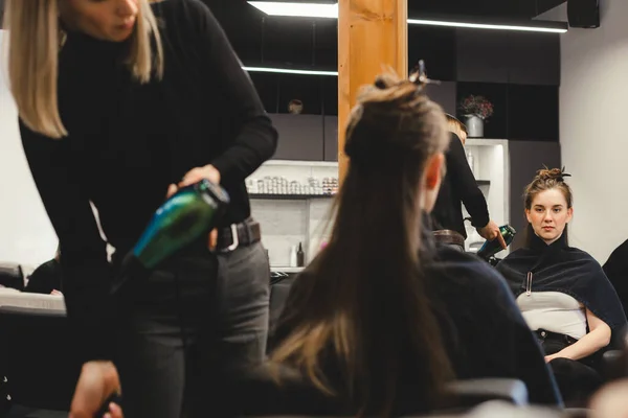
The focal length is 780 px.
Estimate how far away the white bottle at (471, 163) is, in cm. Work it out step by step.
Edges: (468, 151), (474, 176)
Real span ≈ 24.8 cm
Span in pixels = sqrt((474 - 468)^2 + (176 - 151)^2) = 26 px
Distance from the camera = focal length * real span / span in pixels = 780 * 24.8 / 26 = 744.0 cm
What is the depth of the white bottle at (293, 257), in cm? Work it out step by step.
Edges: (293, 245), (293, 267)
Real span ≈ 20.8 cm
Span in pixels = 267 - 245 = 22 px
Distance from the camera = focal length * real span / span in pixels = 780 * 20.8 / 22 = 737.5 cm
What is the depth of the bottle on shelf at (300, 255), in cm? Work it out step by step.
Edges: (300, 241), (300, 267)
Real span ≈ 24.0 cm
Span in pixels = 267 - 241 = 26 px
Distance from the camera = focal length * real span / span in pixels = 780 * 24.0 / 26 = 720.0 cm
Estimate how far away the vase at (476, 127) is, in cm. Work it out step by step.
Edges: (473, 114), (473, 137)
Real span ≈ 21.3 cm
Span in pixels = 137 - 114 = 23 px
Distance from the camera = focal length * real span / span in pixels = 780 * 21.3 / 23 = 722.3 cm
